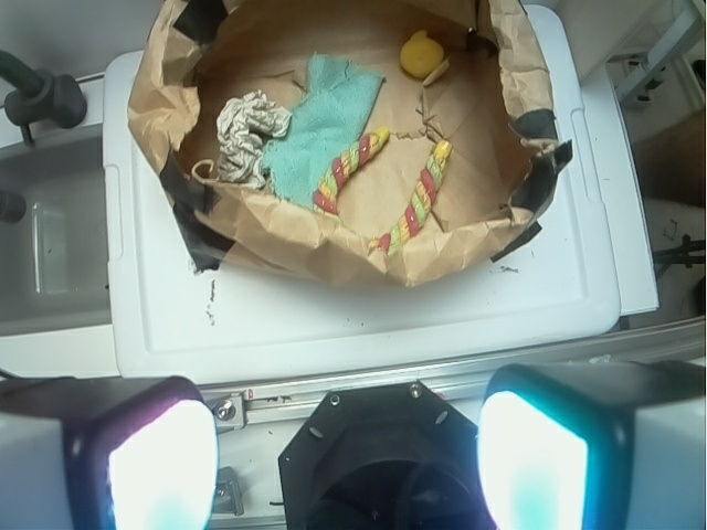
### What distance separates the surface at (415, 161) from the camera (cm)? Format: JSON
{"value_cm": 31.0}

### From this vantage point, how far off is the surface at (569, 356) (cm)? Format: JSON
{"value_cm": 30.8}

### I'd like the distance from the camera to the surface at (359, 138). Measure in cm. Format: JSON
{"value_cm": 31.0}

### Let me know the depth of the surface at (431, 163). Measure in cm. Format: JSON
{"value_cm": 30.0}

